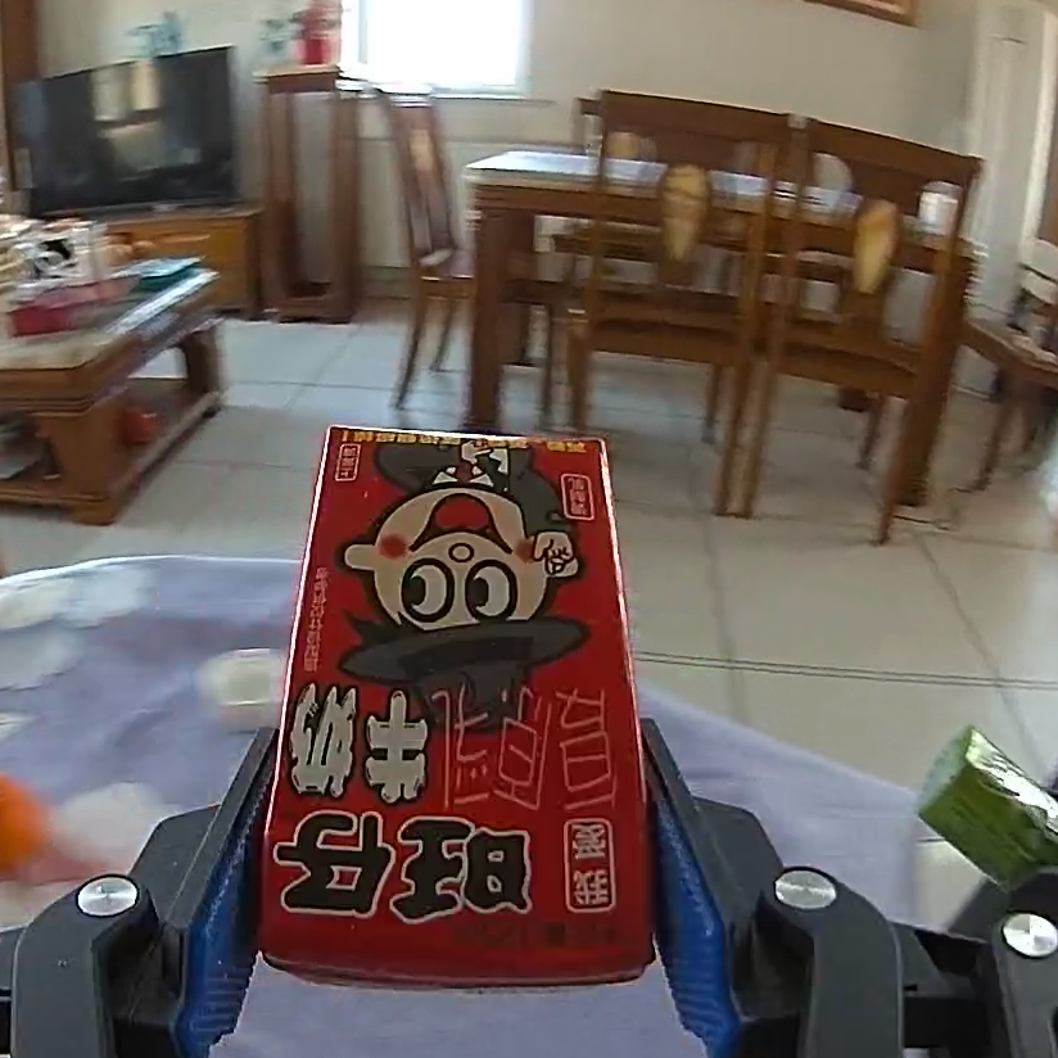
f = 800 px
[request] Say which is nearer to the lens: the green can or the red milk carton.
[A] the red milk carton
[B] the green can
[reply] A
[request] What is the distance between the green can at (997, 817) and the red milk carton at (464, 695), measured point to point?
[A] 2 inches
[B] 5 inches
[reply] B
